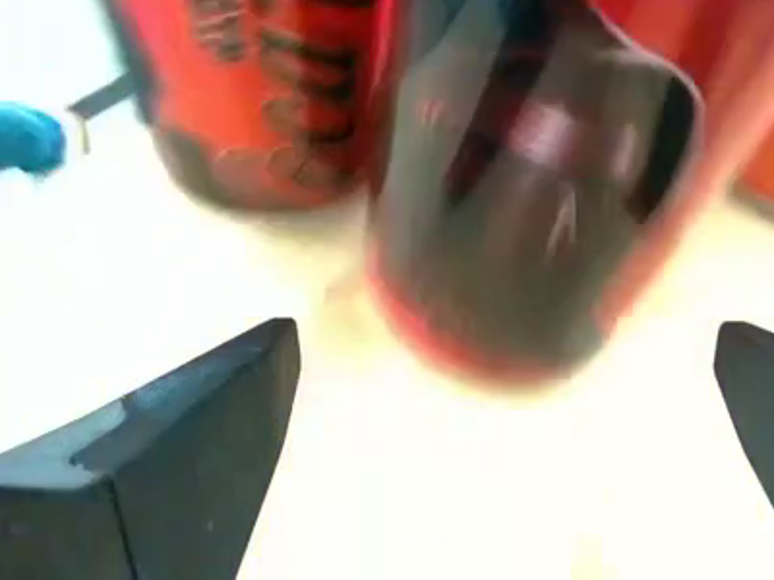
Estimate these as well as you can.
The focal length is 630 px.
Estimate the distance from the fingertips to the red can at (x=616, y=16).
2.3 inches

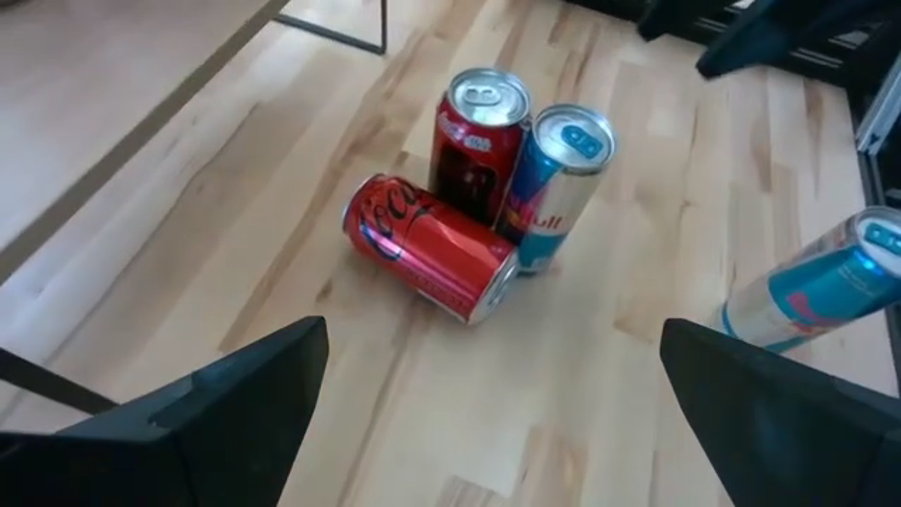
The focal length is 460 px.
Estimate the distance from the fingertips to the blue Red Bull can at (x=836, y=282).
10.6 inches

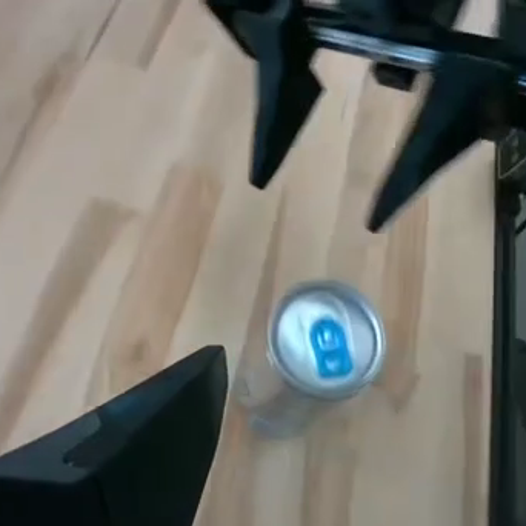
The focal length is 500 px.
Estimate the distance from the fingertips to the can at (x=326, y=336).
4.1 inches

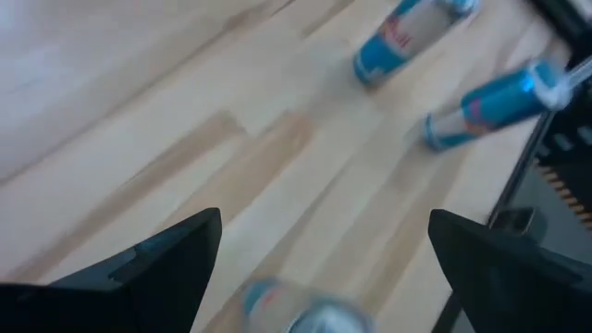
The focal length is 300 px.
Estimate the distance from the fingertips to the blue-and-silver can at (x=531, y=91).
10.0 inches

